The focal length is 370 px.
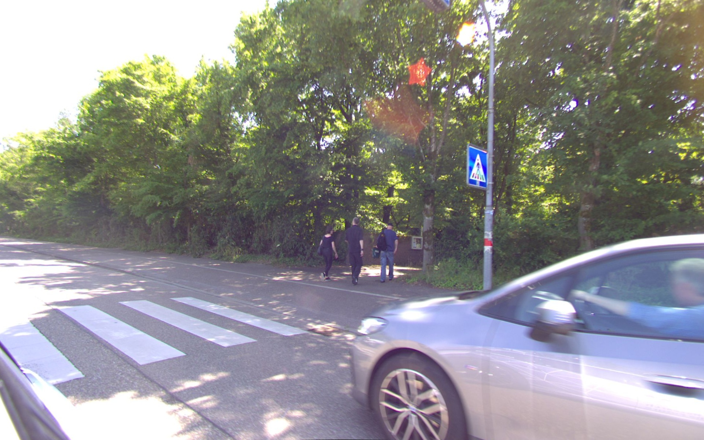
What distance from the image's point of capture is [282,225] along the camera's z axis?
52.6 feet

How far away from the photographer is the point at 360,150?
17.7 meters

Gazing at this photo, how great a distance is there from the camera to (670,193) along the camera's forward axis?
7586mm

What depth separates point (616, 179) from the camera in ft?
24.2

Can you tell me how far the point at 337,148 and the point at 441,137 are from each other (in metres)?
5.56

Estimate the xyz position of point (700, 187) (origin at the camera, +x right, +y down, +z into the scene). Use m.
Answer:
(6.62, -0.56, 6.84)

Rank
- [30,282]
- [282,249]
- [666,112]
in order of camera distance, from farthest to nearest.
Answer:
1. [282,249]
2. [30,282]
3. [666,112]

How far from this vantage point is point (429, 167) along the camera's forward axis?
1063cm

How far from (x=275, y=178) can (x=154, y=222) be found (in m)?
9.75

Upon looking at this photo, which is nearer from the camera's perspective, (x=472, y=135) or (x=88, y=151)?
(x=472, y=135)

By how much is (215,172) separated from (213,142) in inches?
86.8

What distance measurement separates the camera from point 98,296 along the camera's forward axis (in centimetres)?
801

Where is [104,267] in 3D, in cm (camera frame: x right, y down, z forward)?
(-957, 189, 1444)

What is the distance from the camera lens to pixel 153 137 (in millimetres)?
21485

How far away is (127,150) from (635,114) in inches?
981

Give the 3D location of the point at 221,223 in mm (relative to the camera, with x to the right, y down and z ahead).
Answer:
(-6655, 259, 19418)

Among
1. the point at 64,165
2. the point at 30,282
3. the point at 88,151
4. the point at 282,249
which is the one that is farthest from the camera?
the point at 64,165

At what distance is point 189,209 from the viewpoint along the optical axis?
1950 centimetres

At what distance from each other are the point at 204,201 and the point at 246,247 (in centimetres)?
357

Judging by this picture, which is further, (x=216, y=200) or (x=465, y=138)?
(x=216, y=200)

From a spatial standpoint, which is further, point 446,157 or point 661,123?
point 446,157

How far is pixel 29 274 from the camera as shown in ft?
38.6

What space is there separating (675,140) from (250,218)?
16.1 metres
